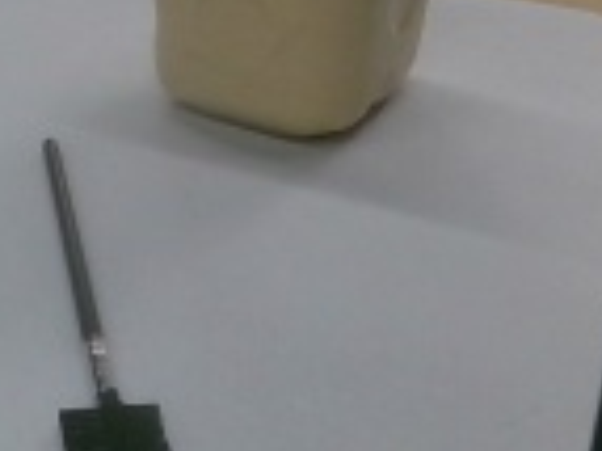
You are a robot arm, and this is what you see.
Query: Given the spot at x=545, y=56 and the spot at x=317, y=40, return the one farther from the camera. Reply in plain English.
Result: As for the spot at x=545, y=56 and the spot at x=317, y=40, the farther away is the spot at x=545, y=56.
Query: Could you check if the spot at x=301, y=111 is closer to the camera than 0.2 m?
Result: No.
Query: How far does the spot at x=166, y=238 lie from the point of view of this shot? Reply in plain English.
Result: The estimated depth of the spot at x=166, y=238 from the camera is 0.286 m.
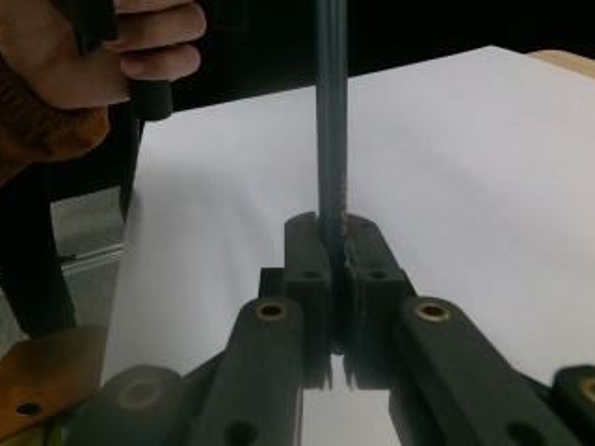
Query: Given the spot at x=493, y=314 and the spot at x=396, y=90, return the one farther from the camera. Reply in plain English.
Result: As for the spot at x=493, y=314 and the spot at x=396, y=90, the farther away is the spot at x=396, y=90.
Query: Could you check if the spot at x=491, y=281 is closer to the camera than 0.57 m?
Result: Yes.
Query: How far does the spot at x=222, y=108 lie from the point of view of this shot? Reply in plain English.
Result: The estimated depth of the spot at x=222, y=108 from the camera is 0.513 m.
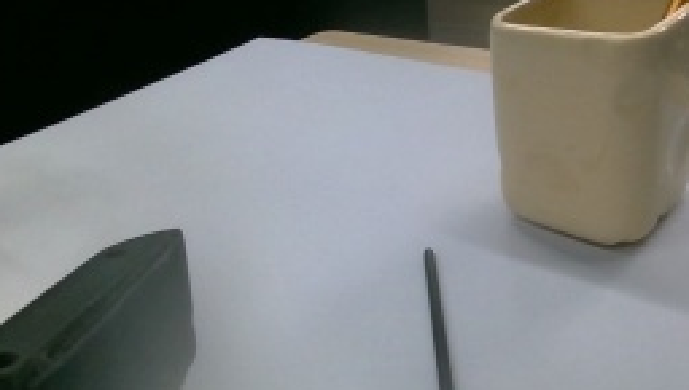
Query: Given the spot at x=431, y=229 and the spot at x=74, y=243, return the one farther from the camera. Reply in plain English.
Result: As for the spot at x=431, y=229 and the spot at x=74, y=243, the farther away is the spot at x=74, y=243.
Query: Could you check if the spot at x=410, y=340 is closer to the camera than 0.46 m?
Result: Yes.
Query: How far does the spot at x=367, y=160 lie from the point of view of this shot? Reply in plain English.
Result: The estimated depth of the spot at x=367, y=160 from the camera is 0.408 m.
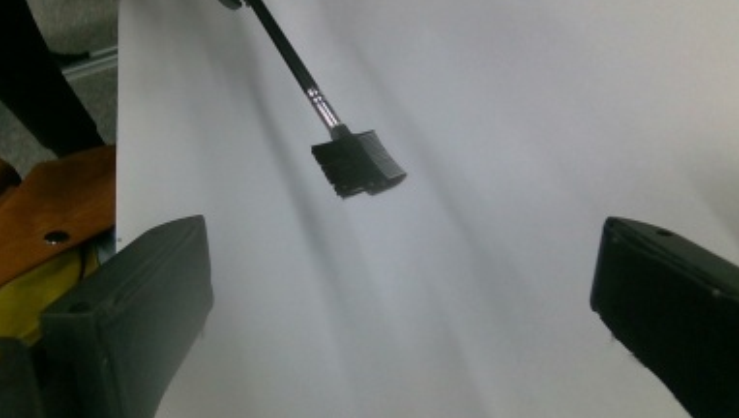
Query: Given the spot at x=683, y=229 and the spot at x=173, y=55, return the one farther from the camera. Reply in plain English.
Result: As for the spot at x=683, y=229 and the spot at x=173, y=55, the farther away is the spot at x=173, y=55.
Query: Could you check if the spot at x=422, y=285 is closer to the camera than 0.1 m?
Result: No.
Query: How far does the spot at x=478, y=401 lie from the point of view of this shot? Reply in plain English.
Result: The estimated depth of the spot at x=478, y=401 from the camera is 0.174 m.
